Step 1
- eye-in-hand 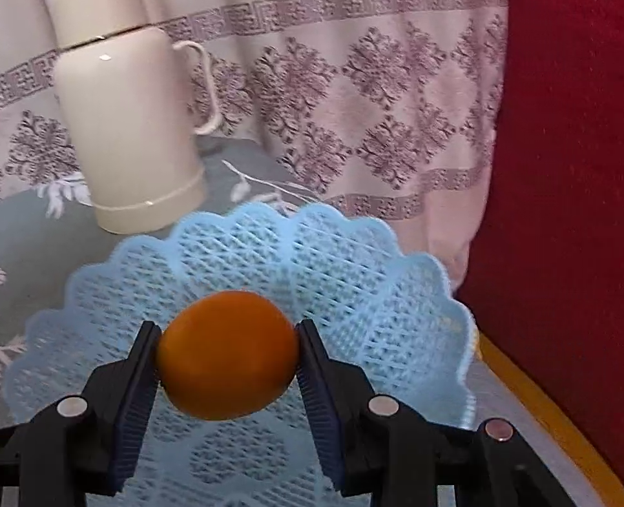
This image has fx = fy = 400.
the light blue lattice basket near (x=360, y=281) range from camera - 22.6 centimetres
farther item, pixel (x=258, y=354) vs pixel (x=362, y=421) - pixel (x=258, y=354)
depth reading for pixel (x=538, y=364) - 92.6 centimetres
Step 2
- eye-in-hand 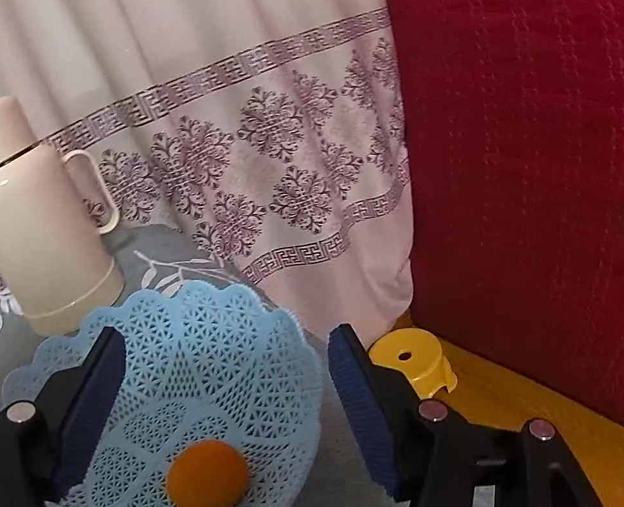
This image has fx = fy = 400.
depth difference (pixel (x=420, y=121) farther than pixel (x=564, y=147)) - 28.3 centimetres
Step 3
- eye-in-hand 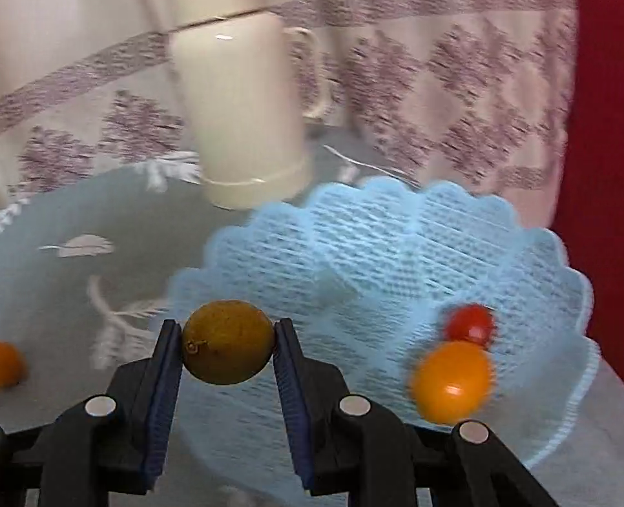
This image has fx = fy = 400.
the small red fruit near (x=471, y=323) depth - 19.8 centimetres
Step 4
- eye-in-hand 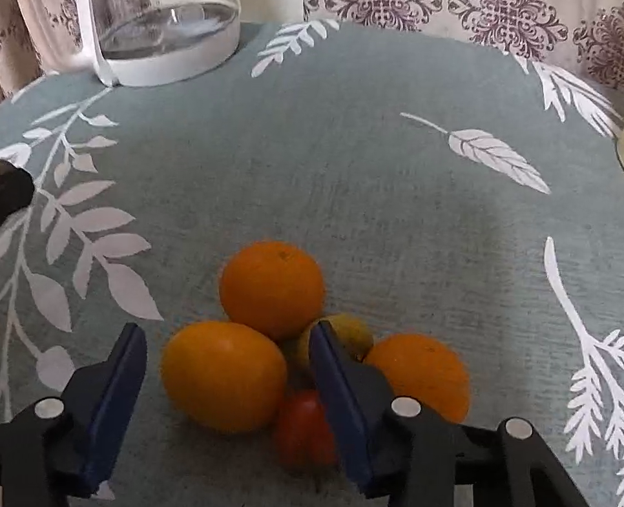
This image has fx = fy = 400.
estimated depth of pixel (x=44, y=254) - 17.8 centimetres
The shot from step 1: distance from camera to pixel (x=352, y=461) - 6.9 centimetres
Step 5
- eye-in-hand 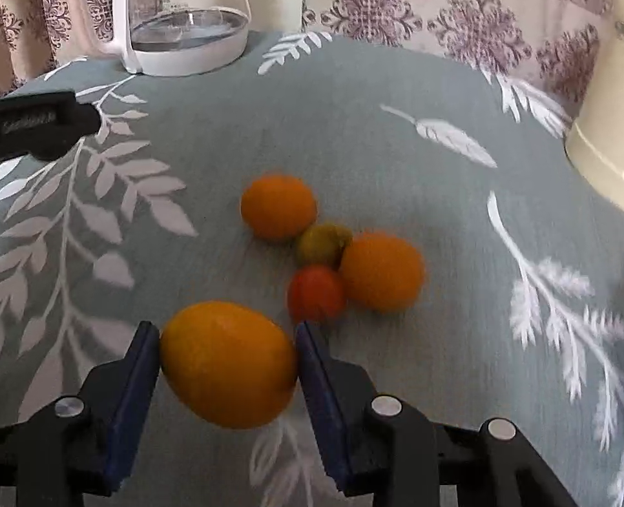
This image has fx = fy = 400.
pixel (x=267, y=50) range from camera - 41.6 centimetres
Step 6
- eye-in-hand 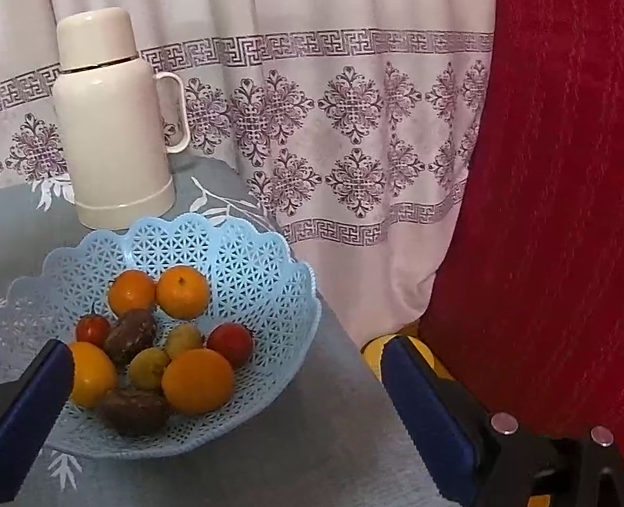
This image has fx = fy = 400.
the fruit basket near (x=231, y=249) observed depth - 30.3 centimetres
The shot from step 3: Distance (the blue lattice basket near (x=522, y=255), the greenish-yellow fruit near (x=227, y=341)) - 18.0 centimetres
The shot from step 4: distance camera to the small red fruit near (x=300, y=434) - 11.4 centimetres
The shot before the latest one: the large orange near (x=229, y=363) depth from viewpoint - 10.6 centimetres
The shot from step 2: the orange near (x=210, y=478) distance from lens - 15.9 centimetres
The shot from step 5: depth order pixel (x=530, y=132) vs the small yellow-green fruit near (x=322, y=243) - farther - pixel (x=530, y=132)
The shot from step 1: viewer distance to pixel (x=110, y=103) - 28.8 centimetres
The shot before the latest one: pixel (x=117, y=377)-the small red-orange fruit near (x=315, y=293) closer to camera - pixel (x=117, y=377)
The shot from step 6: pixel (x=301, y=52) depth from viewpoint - 68.6 centimetres
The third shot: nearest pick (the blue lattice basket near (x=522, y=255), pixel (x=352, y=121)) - the blue lattice basket near (x=522, y=255)
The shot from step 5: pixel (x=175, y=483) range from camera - 12.6 centimetres
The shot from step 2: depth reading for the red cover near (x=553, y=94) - 64.6 centimetres
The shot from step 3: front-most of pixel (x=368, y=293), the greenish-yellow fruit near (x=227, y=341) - the greenish-yellow fruit near (x=227, y=341)
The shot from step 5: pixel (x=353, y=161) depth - 27.1 centimetres
